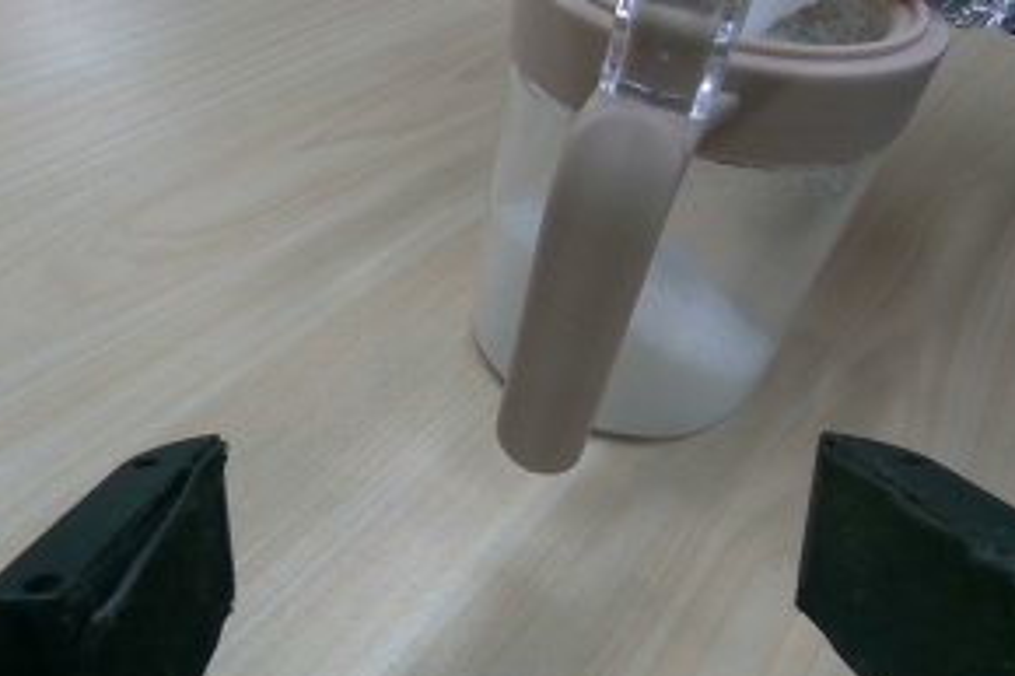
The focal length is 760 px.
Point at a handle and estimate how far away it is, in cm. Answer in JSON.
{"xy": [656, 106], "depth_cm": 11.0}
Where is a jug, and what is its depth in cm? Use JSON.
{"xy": [701, 117], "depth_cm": 11.2}
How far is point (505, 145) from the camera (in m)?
0.163
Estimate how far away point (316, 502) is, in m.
0.166
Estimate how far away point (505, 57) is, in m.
0.330
